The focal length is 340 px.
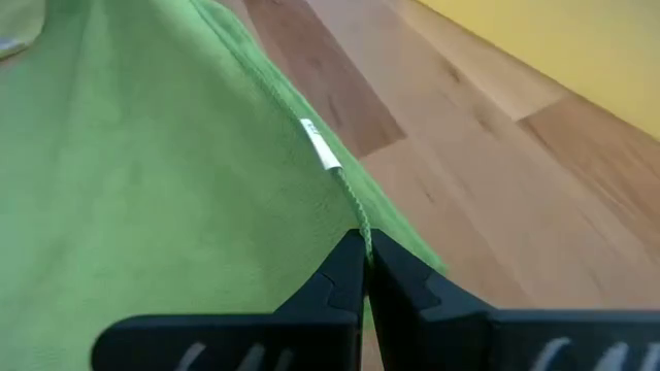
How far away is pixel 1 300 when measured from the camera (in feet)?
0.51

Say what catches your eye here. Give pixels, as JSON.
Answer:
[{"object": "small white tag", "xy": [321, 144]}]

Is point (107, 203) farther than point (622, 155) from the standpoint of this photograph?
Yes

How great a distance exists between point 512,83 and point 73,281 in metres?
0.23

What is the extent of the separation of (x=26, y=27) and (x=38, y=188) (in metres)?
0.21

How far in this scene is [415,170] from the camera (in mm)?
146

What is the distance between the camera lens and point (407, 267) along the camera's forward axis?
77mm

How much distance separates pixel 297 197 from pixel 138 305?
82 millimetres

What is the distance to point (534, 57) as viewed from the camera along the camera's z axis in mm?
163

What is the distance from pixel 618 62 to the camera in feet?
0.49

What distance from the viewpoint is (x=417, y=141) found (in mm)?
154

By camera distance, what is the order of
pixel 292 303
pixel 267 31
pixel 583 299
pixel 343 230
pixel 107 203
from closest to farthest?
pixel 292 303 < pixel 583 299 < pixel 343 230 < pixel 107 203 < pixel 267 31

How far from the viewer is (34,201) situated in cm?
18.7

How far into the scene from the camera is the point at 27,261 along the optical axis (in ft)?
0.54

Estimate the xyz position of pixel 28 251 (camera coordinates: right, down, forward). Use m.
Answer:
(-0.154, 0.033, 0.168)

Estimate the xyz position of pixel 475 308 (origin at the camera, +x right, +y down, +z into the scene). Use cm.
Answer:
(2.5, 2.1, 5.8)

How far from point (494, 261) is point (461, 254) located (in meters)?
0.01
